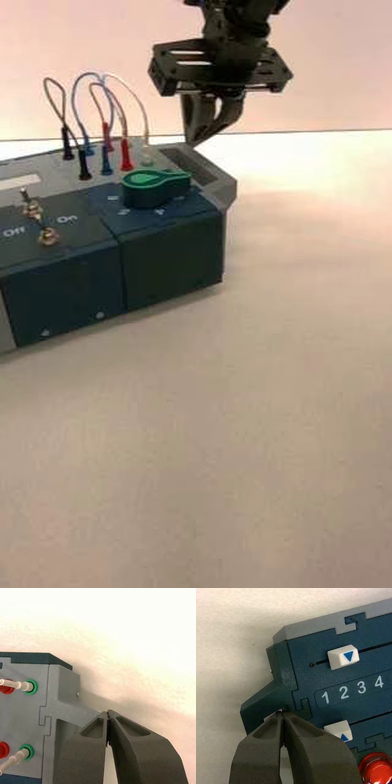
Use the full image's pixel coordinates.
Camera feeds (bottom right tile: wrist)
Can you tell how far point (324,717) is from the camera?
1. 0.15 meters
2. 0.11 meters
1. 0.15 meters
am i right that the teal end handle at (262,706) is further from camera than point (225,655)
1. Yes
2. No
2. No
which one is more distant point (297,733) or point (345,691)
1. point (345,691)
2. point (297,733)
1. point (345,691)
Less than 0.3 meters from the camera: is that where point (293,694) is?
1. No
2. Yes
2. Yes
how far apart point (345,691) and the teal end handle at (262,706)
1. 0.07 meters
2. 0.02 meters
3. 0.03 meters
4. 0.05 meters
1. 0.07 meters
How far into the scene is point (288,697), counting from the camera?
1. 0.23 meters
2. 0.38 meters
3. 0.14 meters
3. 0.14 meters
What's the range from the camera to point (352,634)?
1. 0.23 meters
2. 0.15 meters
2. 0.15 meters
